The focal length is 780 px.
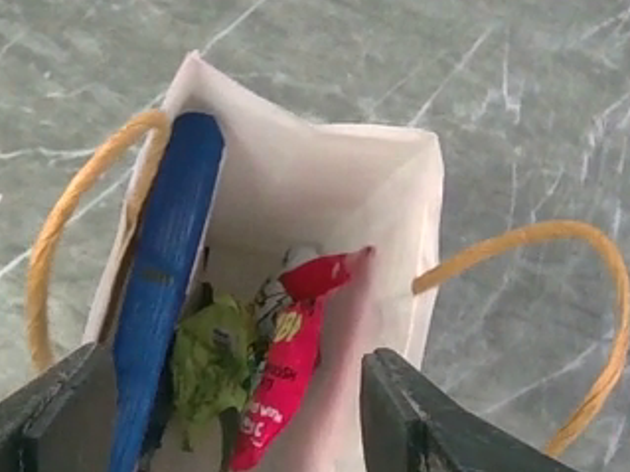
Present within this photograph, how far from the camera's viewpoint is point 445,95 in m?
0.49

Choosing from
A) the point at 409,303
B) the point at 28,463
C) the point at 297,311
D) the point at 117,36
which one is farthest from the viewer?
the point at 117,36

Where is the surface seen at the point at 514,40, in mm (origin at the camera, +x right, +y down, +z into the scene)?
(128, -125, 512)

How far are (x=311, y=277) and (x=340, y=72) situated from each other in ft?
0.60

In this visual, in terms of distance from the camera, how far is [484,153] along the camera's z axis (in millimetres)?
488

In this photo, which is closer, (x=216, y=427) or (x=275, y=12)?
(x=216, y=427)

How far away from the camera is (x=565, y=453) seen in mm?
459

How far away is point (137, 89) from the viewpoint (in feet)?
1.44

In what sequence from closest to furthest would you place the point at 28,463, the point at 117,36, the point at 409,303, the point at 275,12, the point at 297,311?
the point at 28,463 → the point at 409,303 → the point at 297,311 → the point at 117,36 → the point at 275,12

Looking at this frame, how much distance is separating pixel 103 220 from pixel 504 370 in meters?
0.25

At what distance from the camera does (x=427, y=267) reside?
241 mm

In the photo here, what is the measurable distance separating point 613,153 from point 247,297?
10.55 inches

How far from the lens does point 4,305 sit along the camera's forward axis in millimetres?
394

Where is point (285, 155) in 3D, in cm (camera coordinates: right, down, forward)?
(-1.1, -2.8, 26.9)

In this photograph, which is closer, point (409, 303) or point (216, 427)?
point (409, 303)

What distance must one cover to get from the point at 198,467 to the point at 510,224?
0.24 metres

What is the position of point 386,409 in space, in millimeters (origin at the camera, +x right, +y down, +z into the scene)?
(11, 28, 124)

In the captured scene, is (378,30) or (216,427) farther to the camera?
(378,30)

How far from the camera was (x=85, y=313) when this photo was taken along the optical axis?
407mm

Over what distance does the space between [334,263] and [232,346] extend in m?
0.06

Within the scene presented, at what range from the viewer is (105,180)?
1.384 feet

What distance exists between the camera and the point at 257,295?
387mm

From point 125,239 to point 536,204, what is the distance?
0.32 metres
